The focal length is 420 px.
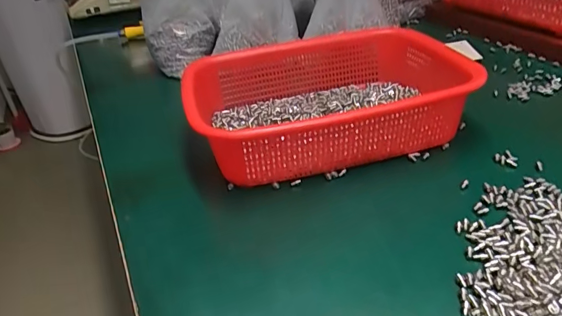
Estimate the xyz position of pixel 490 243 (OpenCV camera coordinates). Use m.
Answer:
(0.155, 0.063, 0.310)

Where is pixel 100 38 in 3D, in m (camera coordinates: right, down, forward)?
(-0.411, -0.271, 0.958)

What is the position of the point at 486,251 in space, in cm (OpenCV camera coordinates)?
(14.8, 6.8, 30.4)

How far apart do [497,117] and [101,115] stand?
90.1cm

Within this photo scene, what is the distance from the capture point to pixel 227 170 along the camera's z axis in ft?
1.259

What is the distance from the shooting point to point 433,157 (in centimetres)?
41.5

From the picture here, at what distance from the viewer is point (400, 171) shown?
0.409 metres

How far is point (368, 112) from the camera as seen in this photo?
1.192 feet

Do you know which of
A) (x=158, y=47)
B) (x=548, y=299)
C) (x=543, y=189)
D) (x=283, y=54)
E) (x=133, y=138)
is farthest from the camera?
(x=133, y=138)

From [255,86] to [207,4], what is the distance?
25.9 centimetres

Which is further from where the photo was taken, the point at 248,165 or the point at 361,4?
the point at 361,4

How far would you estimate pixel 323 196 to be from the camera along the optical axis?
1.313ft

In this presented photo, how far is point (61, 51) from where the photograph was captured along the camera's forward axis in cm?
102.8

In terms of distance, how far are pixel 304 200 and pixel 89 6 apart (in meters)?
0.974

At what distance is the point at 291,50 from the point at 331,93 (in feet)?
0.246

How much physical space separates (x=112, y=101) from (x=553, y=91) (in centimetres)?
87.9

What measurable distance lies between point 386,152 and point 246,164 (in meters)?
0.137

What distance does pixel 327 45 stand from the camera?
0.527 m

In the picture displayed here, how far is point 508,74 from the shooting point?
1.812ft

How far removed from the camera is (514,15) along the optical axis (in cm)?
61.3

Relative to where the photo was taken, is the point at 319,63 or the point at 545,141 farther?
the point at 319,63

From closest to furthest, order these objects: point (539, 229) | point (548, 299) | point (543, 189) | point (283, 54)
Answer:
point (548, 299) < point (539, 229) < point (543, 189) < point (283, 54)
